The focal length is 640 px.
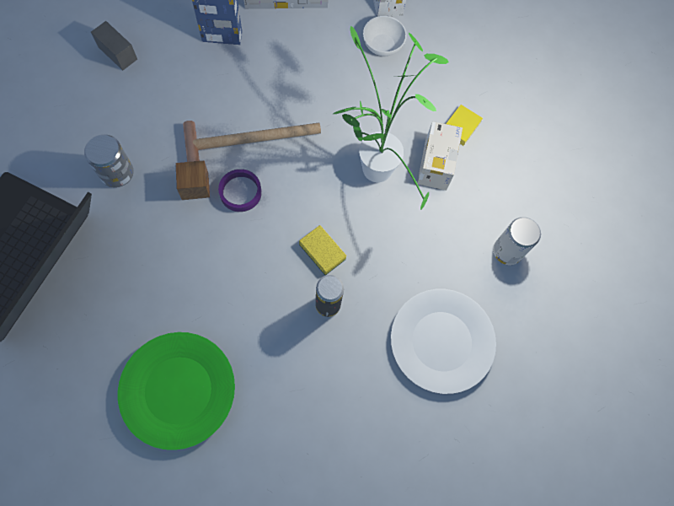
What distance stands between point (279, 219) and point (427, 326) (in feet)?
1.283

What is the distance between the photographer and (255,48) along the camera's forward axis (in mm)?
1536

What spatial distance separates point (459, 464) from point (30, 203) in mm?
1037

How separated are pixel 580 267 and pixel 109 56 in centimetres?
116.6

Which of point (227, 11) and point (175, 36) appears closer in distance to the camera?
point (227, 11)

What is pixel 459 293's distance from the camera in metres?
1.343

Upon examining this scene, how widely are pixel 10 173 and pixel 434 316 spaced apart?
38.12 inches

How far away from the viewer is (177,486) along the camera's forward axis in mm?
1218

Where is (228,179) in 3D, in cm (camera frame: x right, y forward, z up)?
(-23.8, 141.3, 16.2)

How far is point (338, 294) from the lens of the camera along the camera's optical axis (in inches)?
47.73

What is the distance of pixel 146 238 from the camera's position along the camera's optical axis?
137.3cm

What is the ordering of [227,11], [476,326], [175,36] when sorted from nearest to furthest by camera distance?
1. [476,326]
2. [227,11]
3. [175,36]

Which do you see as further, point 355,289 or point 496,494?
point 355,289

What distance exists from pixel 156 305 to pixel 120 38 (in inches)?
24.50

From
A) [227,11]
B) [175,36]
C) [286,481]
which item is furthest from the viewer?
[175,36]

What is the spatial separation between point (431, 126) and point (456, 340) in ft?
1.515

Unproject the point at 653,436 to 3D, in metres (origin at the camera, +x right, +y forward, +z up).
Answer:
(0.632, 1.285, -0.366)

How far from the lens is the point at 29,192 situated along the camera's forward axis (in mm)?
1382

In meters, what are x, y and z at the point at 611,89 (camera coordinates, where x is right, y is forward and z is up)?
(0.656, 1.541, 0.390)

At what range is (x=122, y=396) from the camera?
1249 mm

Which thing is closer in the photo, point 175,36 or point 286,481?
point 286,481

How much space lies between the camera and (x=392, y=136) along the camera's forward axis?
1.380 meters

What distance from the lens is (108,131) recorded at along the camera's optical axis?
1.450 m
